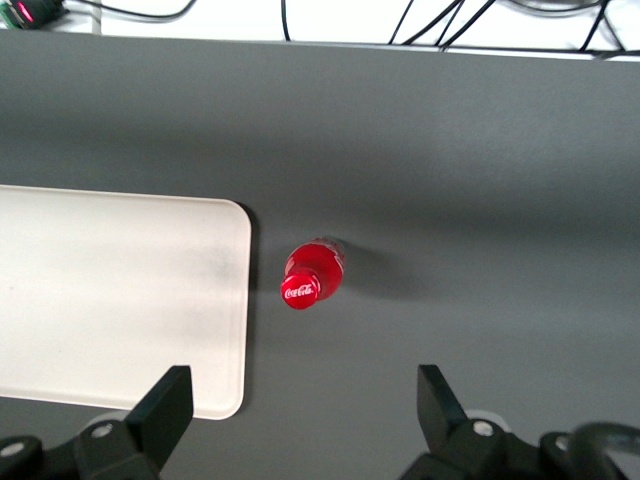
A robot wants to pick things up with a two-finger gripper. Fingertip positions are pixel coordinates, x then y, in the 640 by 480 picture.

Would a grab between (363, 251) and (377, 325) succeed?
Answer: No

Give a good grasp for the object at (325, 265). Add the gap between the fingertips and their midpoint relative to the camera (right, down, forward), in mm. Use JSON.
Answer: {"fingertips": [[282, 257], [336, 292]], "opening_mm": 50, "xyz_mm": [-12, 26, 297]}

